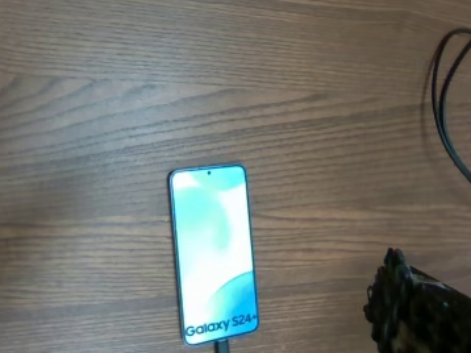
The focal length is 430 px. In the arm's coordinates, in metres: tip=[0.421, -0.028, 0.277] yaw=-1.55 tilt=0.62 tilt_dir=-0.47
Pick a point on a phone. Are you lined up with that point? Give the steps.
Phone: pixel (209, 194)
Spot straight below the gripper: (68, 195)
Offset right in the image ~ 0.126 m
Offset up in the image ~ -0.001 m
Image right, in the arm's axes = (cos(yaw), sin(yaw)) = (cos(-1.55), sin(-1.55)) = (0.021, -1.000)
Image up, in the arm's axes = (-sin(yaw), cos(yaw)) = (1.000, 0.021)
Move = offset right * image right + offset up * image up = 0.126 * (0.021, -1.000) + (-0.001) * (1.000, 0.021) = (0.002, -0.126) m
Goal = tip + move = (0.421, -0.028) + (0.002, -0.126) = (0.423, -0.154) m
Distance to move = sqrt(0.002**2 + (-0.126)**2) = 0.126 m
Lined up (within 0.02 m)? 0.126 >= 0.02, so no
